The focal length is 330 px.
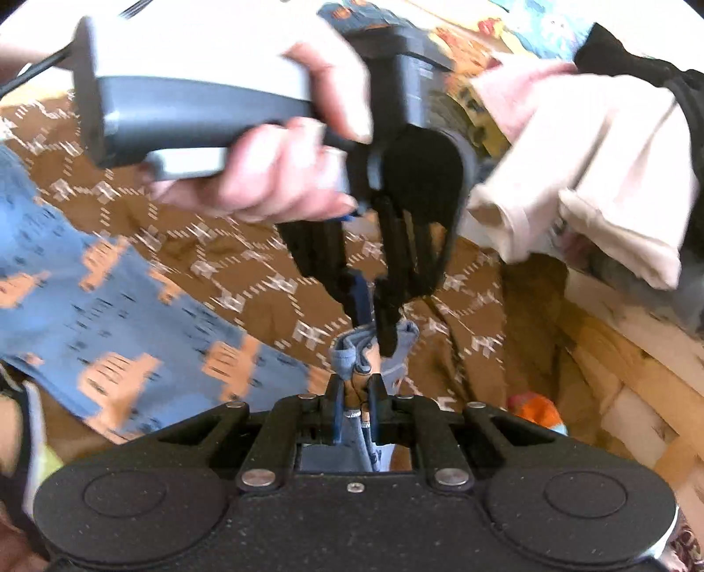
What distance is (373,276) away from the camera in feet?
1.756

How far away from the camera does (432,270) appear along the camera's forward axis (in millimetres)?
159

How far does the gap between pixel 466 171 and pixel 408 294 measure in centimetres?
7.4

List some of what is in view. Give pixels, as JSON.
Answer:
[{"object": "pale cream garment", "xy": [585, 188]}, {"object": "pants", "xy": [110, 299]}]

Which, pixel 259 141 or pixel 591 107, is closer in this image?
pixel 259 141

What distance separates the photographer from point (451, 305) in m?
0.442

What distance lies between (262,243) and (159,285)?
221mm

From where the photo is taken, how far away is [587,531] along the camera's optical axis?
33 millimetres

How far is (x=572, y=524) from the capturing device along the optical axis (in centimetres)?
3.6

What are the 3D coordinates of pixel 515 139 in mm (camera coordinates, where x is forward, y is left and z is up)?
(470, -273, 283)

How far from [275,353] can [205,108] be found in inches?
10.66

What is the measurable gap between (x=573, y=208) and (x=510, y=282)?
0.631 feet

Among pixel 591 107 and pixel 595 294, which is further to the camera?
pixel 595 294

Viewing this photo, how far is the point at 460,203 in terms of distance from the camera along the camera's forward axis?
13.4 centimetres

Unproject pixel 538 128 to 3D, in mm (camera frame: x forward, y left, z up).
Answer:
(414, -292, 281)

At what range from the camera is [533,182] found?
0.370 meters

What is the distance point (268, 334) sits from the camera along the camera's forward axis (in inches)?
13.36

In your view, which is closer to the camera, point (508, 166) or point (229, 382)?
point (229, 382)
